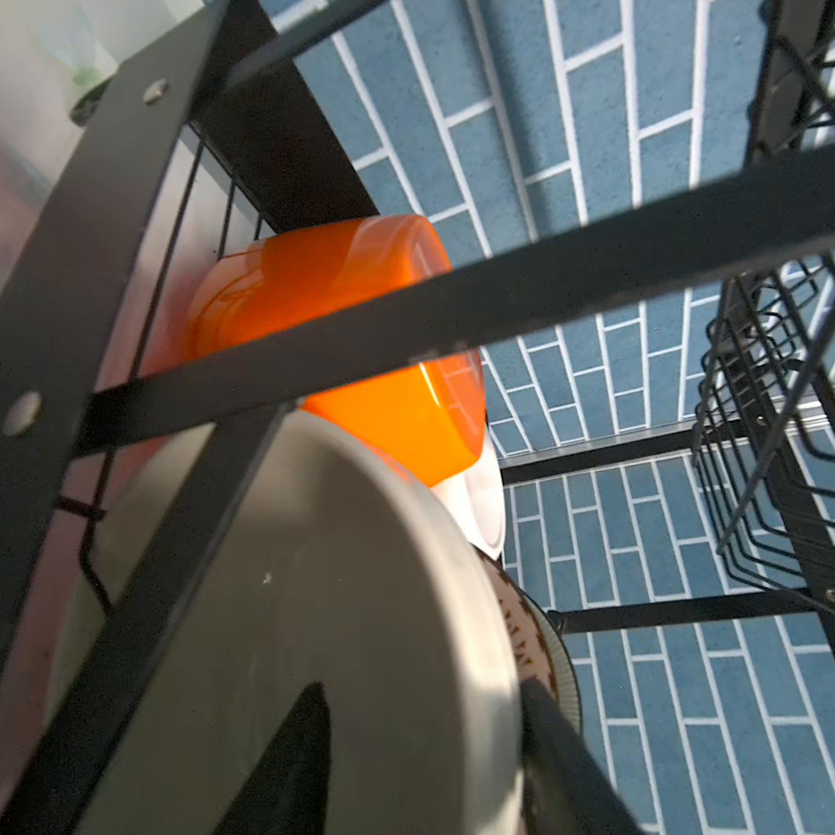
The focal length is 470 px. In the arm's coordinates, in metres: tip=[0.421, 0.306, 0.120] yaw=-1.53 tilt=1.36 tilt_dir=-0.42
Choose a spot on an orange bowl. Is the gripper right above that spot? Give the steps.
Orange bowl: at (329, 271)
Going straight down, the gripper lands at: (87, 718)
Offset right in the picture: about -0.015 m (measured in the arm's xy plane; from this camera angle, the point appears right of the landing spot)
Offset up in the picture: about 0.123 m
Picture right, in the arm's axes = (cos(yaw), sin(yaw)) = (cos(-1.53), sin(-1.53)) = (0.041, -0.999)
Picture up, in the arm's axes = (-sin(yaw), cos(yaw)) = (0.999, 0.041)
Move = offset right * picture right + offset up * picture up = -0.015 * (0.041, -0.999) + 0.123 * (0.999, 0.041) = (0.122, 0.020) m
New position = tip + move = (0.421, 0.306) + (0.122, 0.020) = (0.543, 0.326) m
Length of the move = sqrt(0.122^2 + 0.020^2) = 0.124 m
Lined up (within 0.02 m)? 0.124 >= 0.02, so no
